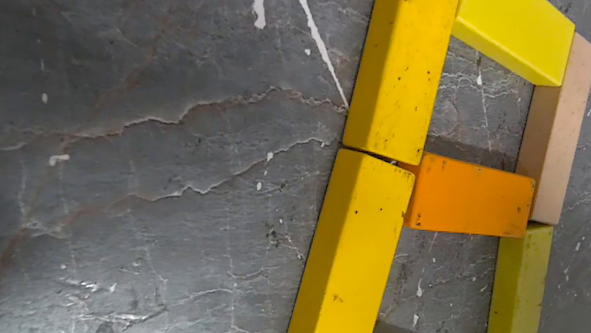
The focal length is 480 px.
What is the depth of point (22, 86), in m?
0.114
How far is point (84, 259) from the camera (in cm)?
12.8
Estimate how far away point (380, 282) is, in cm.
18.0
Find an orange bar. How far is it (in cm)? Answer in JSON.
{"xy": [466, 198], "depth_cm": 20.4}
